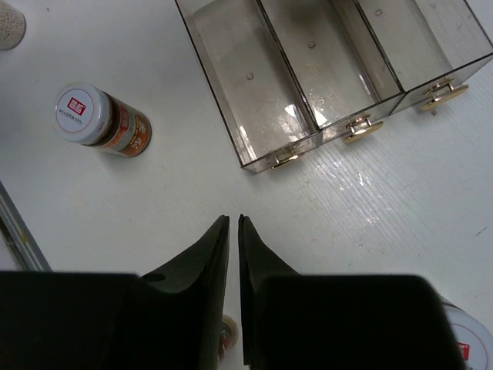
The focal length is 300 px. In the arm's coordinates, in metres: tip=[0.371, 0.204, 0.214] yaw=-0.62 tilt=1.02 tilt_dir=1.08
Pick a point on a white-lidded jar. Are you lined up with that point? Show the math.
White-lidded jar: pixel (92, 119)
Going straight down, the gripper lands at: (277, 224)
Offset right in the image ≈ -0.168 m
Offset up in the image ≈ 0.100 m
Image right, in the arm's axes = (cos(yaw), sin(yaw)) = (cos(-0.62), sin(-0.62)) = (0.814, -0.581)
Image up, in the arm's axes = (-sin(yaw), cos(yaw)) = (0.581, 0.814)
Move = offset right × image right + offset up × image up = -0.168 × (0.814, -0.581) + 0.100 × (0.581, 0.814) = (-0.079, 0.179) m
New position = tip + move = (0.371, 0.204) + (-0.079, 0.179) = (0.292, 0.383) m
Length of the move = √((-0.079)² + 0.179²) = 0.196 m
Lined up (within 0.02 m)? 0.196 ≥ 0.02, so no
